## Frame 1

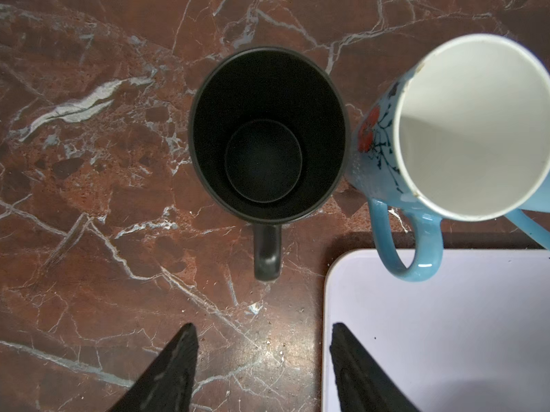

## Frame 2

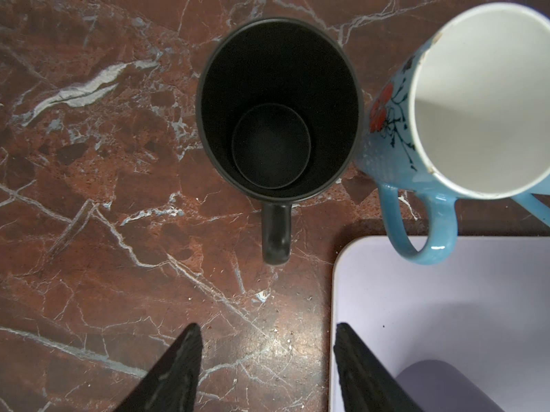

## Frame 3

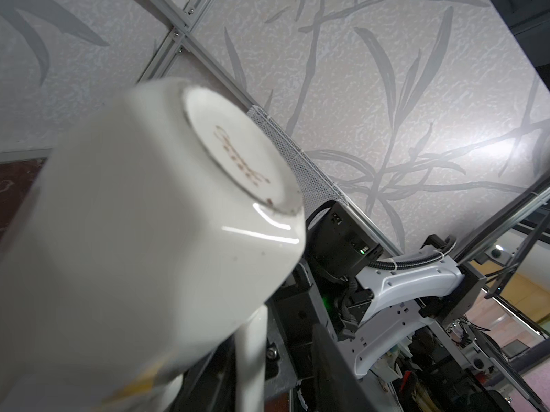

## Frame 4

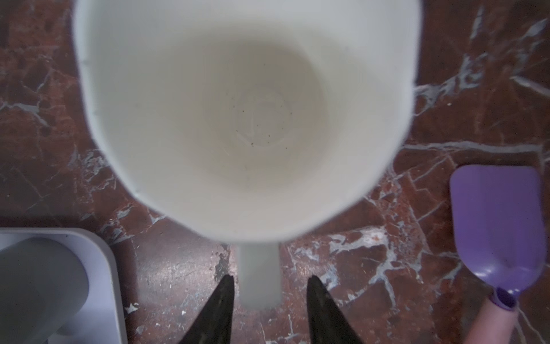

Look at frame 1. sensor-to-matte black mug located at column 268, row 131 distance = 20 cm
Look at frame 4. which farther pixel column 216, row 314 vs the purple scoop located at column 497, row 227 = the purple scoop located at column 497, row 227
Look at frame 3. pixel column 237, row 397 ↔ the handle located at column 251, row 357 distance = 1 cm
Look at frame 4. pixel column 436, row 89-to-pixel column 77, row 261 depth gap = 3 cm
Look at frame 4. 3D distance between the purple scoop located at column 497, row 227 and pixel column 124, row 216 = 30 cm
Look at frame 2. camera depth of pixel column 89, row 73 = 19 cm
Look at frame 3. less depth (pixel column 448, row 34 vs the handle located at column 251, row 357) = the handle located at column 251, row 357
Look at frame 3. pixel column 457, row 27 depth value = 60 cm
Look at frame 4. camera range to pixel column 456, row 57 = 15 cm
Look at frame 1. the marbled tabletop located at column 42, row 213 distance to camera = 19 cm
